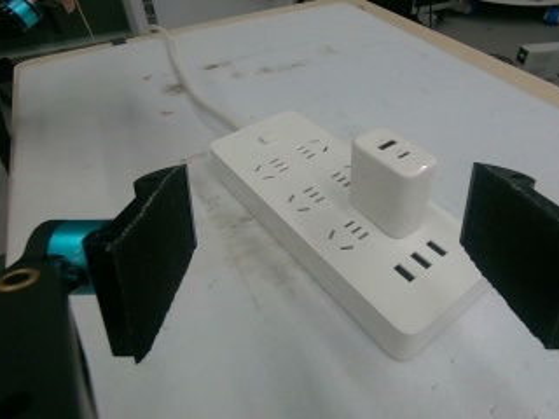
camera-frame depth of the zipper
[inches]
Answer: zipper not found
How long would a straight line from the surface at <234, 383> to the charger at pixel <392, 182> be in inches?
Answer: 5.4 in
